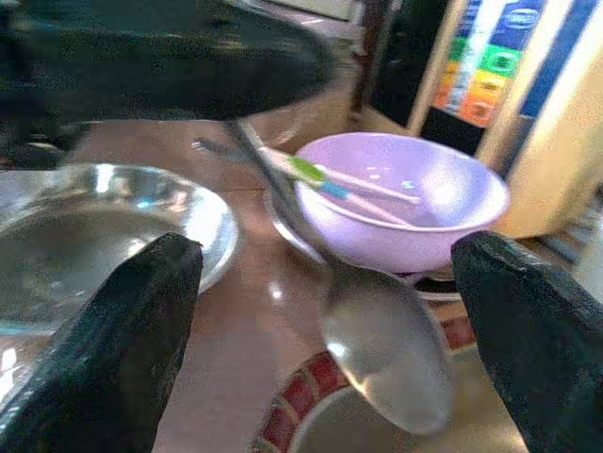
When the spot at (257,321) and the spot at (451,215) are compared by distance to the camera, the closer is the spot at (257,321).
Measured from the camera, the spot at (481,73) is 30.5cm away.
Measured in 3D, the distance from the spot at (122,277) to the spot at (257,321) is 15.5cm.
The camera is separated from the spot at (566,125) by 26.9cm.
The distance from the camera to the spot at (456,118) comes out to 32.8cm.
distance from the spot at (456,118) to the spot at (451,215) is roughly 10.0cm
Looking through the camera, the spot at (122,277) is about 6.9cm away.
